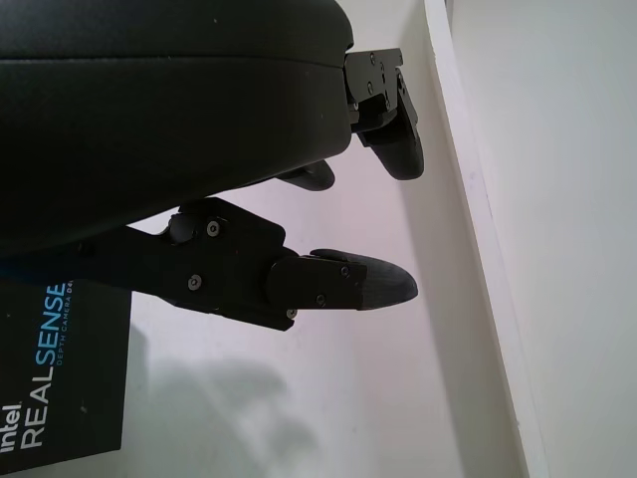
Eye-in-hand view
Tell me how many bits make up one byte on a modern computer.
Eight bits
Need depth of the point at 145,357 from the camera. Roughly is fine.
Approximately 24 cm
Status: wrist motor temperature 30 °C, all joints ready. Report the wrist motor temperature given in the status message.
30 °C
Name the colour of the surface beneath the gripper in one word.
White
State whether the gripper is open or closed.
The gripper is open.
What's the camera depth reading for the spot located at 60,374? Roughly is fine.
Approximately 15 cm
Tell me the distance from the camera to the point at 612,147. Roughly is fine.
Approximately 52 cm
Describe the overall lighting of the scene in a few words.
Bright, with soft shadows
